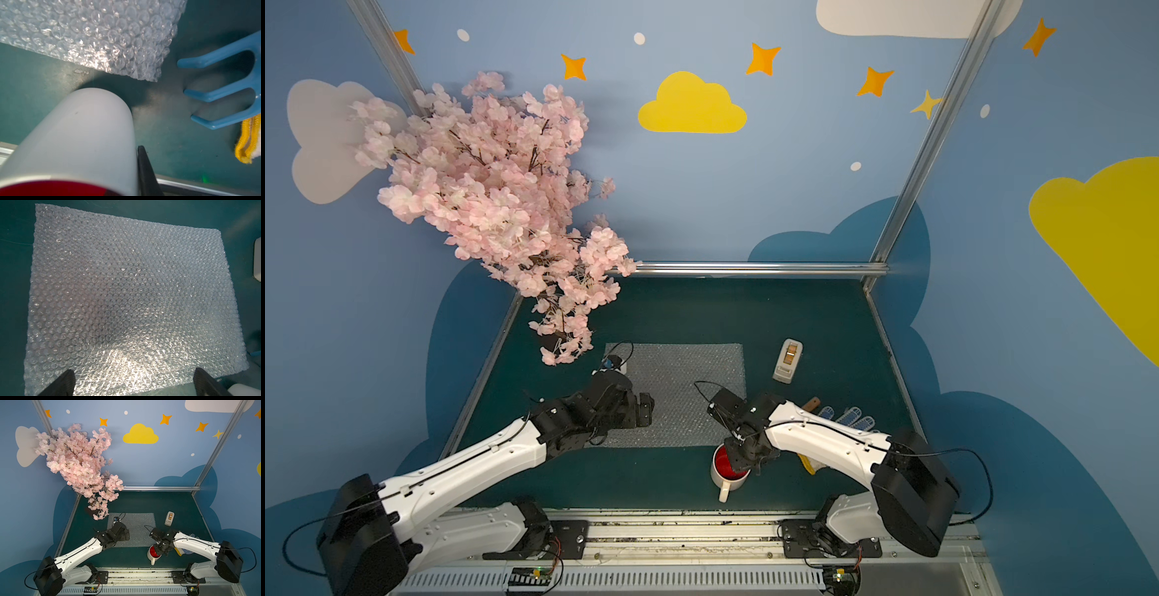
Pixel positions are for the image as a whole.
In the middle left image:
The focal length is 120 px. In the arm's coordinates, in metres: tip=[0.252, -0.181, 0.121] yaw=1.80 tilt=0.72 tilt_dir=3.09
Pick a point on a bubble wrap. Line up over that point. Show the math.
Bubble wrap: pixel (122, 296)
Going straight down, the gripper lands at: (119, 344)
Offset right in the image ≈ 0.003 m
Offset up in the image ≈ 0.072 m
Image right, in the arm's axes = (cos(yaw), sin(yaw)) = (cos(1.80), sin(1.80)) = (-0.227, 0.974)
Image up, in the arm's axes = (-sin(yaw), cos(yaw)) = (-0.974, -0.227)
Move = offset right × image right + offset up × image up = 0.003 × (-0.227, 0.974) + 0.072 × (-0.974, -0.227) = (-0.071, -0.013) m
Target = tip + move = (0.252, -0.181) + (-0.071, -0.013) = (0.181, -0.194) m
Distance to move = √((-0.071)² + (-0.013)²) = 0.072 m
Lined up before moving (within 0.02 m)? 0.072 ≥ 0.02, so no
